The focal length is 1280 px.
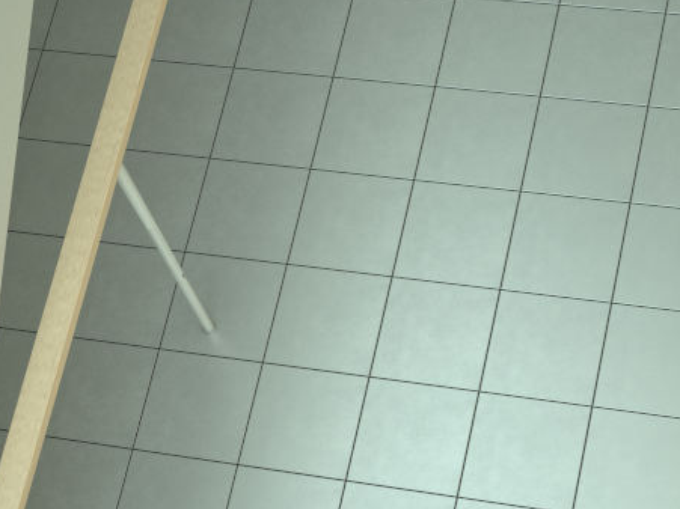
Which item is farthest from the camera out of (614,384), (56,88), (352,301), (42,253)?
(56,88)

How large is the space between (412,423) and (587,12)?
4.67ft

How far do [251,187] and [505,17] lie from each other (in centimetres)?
94

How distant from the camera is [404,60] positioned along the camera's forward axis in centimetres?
430

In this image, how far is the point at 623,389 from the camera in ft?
11.9

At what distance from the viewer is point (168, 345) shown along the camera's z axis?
12.9ft

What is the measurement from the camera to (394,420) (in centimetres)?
369

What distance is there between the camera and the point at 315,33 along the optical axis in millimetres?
4413

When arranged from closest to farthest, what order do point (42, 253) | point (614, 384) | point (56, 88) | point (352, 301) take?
point (614, 384) → point (352, 301) → point (42, 253) → point (56, 88)

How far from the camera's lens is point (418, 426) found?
144 inches

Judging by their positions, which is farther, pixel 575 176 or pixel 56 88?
pixel 56 88

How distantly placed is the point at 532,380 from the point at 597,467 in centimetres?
32

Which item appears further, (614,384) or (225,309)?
(225,309)

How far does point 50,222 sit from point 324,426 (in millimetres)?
1139

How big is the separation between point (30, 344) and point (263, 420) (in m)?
0.78

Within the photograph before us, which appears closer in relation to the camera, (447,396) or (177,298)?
(447,396)

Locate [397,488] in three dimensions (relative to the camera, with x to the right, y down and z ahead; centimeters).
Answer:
(16, 63, 358)

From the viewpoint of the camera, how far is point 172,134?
14.2ft

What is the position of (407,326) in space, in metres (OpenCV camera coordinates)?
(0.20, 0.20, 3.83)

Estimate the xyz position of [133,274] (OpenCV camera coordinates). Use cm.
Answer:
(-62, 7, 409)

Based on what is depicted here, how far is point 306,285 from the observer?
396cm

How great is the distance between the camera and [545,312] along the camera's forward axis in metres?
3.78

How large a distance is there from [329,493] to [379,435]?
22cm
